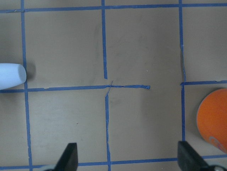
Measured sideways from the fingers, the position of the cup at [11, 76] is 28.9 cm to the left.
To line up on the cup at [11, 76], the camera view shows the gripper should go up.
